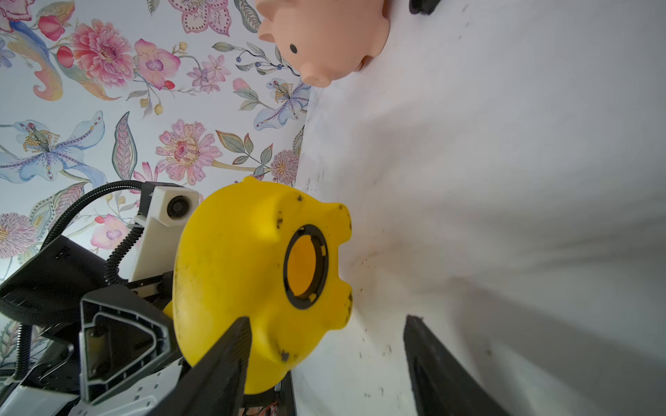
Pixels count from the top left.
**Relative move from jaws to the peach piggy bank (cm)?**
left by 0.2; up by 11.5; forward by 15.5

